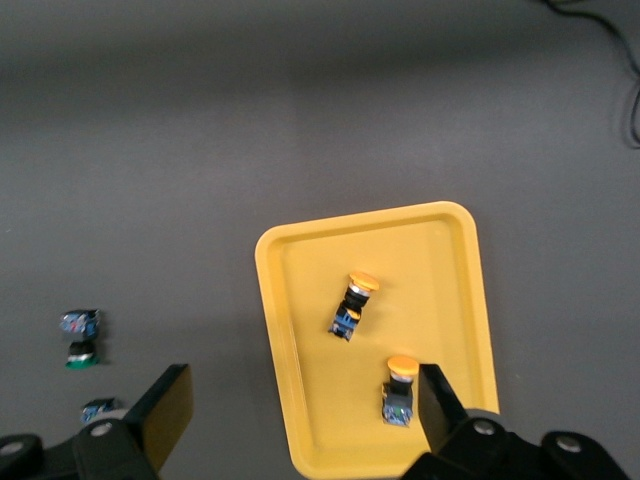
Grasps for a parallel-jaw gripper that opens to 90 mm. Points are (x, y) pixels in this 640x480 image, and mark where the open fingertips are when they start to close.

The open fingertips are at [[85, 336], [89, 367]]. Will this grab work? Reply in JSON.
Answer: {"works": false, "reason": "finger_hits_object"}

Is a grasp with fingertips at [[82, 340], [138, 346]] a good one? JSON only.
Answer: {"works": false, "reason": "finger_hits_object"}

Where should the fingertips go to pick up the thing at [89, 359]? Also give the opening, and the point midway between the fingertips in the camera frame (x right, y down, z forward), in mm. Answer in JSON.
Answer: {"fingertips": [[54, 336], [109, 337]], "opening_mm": 88, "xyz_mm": [-346, 137, 550]}

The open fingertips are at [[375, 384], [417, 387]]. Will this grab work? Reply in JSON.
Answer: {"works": true}

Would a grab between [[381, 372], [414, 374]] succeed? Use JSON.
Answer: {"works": true}

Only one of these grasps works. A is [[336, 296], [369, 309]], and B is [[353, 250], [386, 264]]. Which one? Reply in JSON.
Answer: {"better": "A", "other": "misses"}

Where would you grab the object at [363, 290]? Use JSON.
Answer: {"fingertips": [[334, 293], [370, 312]]}

